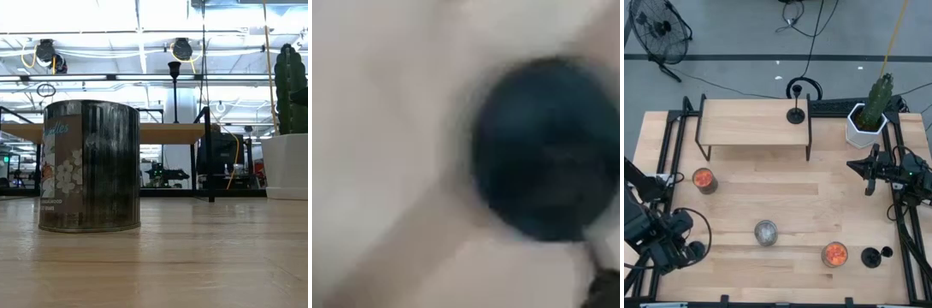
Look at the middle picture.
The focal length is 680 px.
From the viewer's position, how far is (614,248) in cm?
26.4

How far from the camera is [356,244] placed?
26.8 centimetres

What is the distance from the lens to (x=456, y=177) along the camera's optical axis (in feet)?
0.85

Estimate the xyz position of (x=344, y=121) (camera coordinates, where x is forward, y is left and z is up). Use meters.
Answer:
(0.257, 0.045, 0.011)

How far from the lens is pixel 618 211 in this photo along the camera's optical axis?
0.846ft

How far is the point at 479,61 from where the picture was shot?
0.25m

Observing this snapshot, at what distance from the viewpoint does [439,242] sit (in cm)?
26.6

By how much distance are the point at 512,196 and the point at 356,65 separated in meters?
0.07

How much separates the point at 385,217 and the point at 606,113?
0.306 feet

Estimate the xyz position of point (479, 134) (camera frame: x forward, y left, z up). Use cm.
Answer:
(25.2, -0.5, 0.7)

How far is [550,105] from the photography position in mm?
245

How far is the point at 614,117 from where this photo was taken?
24.6cm

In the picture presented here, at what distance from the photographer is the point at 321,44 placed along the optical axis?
0.823ft

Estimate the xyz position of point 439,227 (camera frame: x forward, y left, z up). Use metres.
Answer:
(0.265, 0.010, -0.029)
